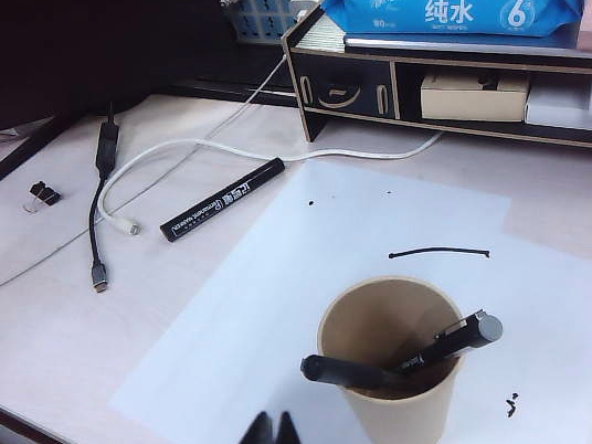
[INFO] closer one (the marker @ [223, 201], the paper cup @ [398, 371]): The paper cup.
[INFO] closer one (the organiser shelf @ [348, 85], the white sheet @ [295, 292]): The white sheet.
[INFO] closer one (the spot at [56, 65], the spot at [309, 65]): The spot at [309, 65].
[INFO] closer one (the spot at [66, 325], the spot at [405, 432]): The spot at [405, 432].
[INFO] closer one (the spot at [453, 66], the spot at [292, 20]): The spot at [453, 66].
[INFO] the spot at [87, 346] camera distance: 417 millimetres.
